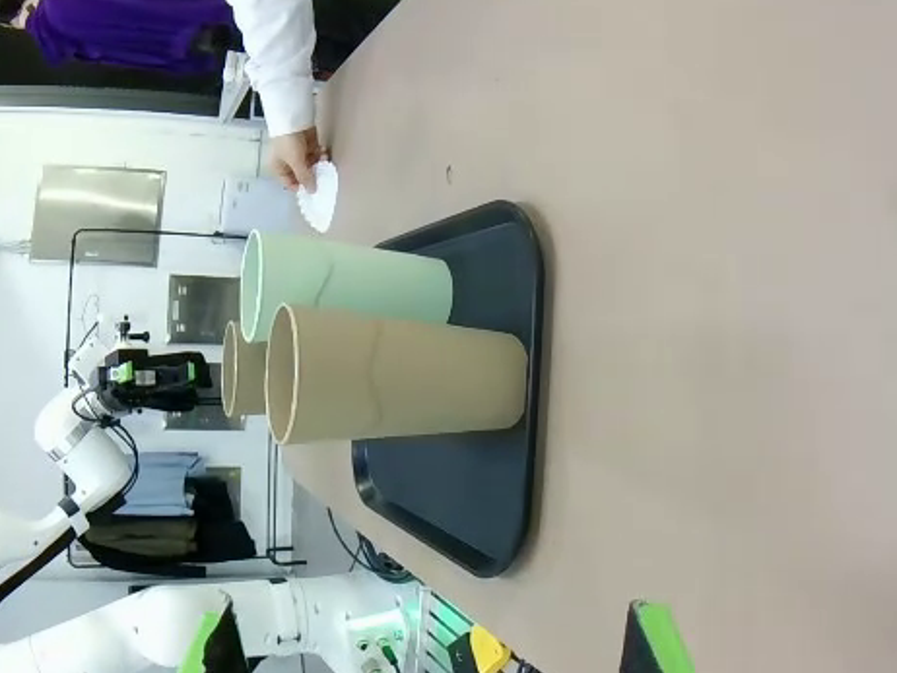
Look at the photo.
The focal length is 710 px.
Based on the photo, is the tan cup at (348,375) too wide to grip with fingers that open to 14 cm?
nope
Which vertical direction in the frame gets the tan cup at (348,375) over to the mint cup at (288,268)?
up
